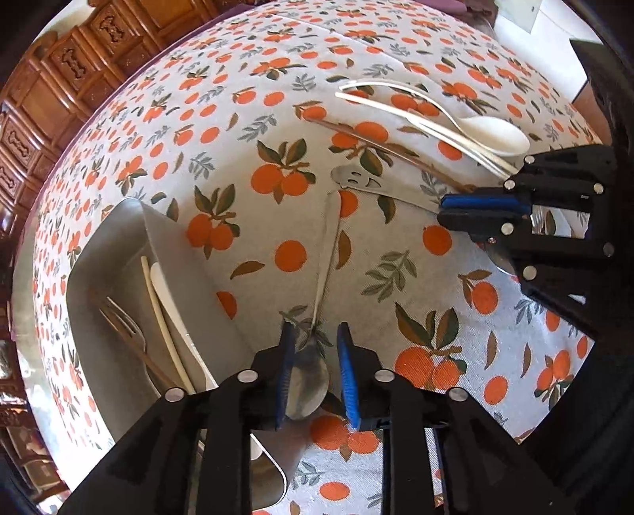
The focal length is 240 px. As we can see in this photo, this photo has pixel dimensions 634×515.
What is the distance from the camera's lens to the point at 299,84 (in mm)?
191

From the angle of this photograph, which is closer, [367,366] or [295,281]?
[367,366]

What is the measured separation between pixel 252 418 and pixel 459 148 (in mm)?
208

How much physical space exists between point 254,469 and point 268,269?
149 mm

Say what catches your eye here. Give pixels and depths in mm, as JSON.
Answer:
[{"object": "fork", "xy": [127, 329], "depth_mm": 158}, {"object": "grey tray", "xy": [118, 300], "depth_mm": 167}]

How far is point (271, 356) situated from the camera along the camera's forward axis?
0.09 metres

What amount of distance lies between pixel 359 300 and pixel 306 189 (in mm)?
83

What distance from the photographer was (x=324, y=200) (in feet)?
0.52

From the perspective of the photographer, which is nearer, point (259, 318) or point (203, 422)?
point (203, 422)

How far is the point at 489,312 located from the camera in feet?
0.42

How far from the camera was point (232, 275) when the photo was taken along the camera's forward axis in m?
0.16

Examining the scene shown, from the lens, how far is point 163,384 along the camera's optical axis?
0.481 feet

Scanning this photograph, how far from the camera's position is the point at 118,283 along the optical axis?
0.17 metres

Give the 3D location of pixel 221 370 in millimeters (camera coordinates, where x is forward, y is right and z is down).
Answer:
(101, -44, 47)

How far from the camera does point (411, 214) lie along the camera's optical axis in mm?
150

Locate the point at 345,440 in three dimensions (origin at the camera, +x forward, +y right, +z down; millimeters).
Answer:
(127, 19, 109)

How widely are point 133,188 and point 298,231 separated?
7.84 inches

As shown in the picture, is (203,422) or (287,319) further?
(287,319)
